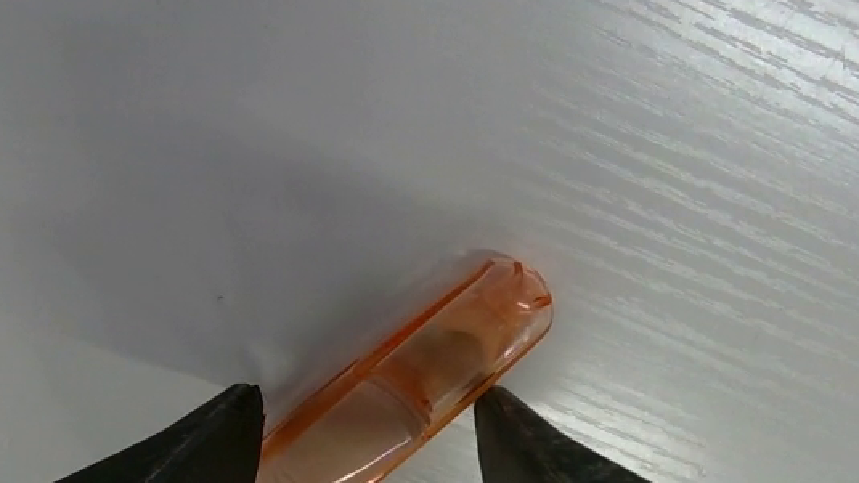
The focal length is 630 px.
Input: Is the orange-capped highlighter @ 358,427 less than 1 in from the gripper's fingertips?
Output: yes
